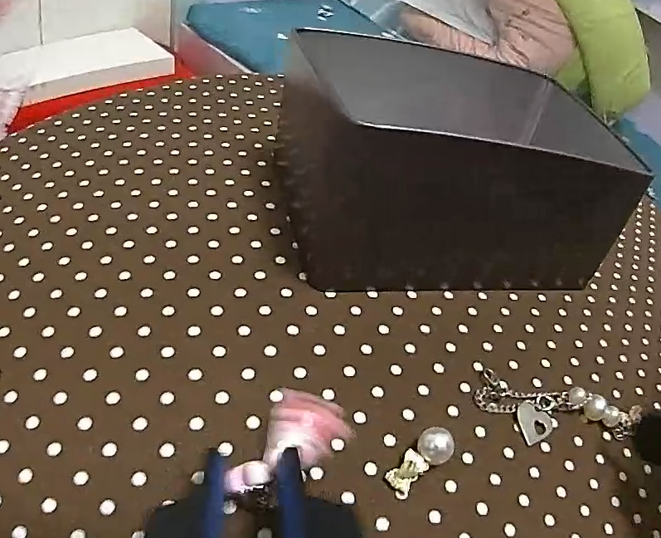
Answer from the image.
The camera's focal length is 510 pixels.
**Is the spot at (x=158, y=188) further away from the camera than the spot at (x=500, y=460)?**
Yes.

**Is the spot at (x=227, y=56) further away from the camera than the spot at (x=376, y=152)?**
Yes.

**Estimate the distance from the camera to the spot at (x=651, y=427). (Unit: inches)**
Approximately 5.7 inches.

